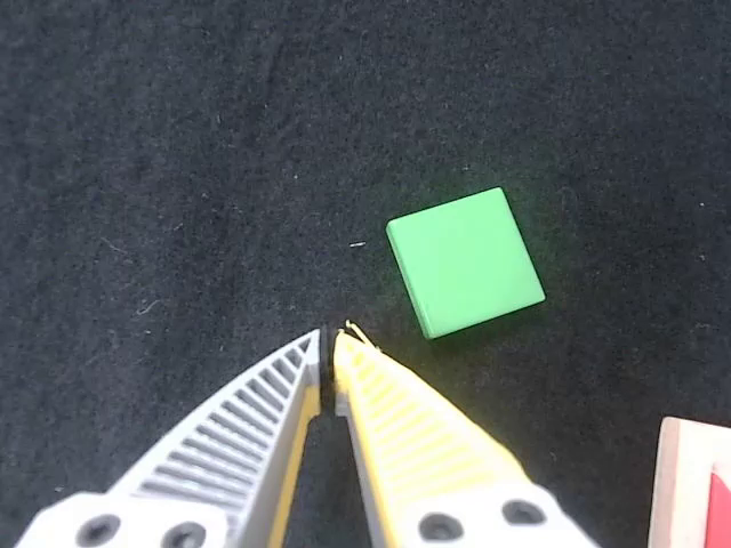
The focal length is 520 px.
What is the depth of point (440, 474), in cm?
8.3
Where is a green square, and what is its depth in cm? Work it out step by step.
Pixel: (465, 260)
Edges: (404, 282), (523, 241)
Size in pixels = √((523 − 404)² + (282 − 241)²) = 126 px
Physical size ≈ 3.5 cm
Distance = focal length × physical size ÷ size in pixels = 520 × 3.5 ÷ 126 = 14.4 cm
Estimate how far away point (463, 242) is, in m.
0.15
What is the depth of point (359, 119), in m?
0.16
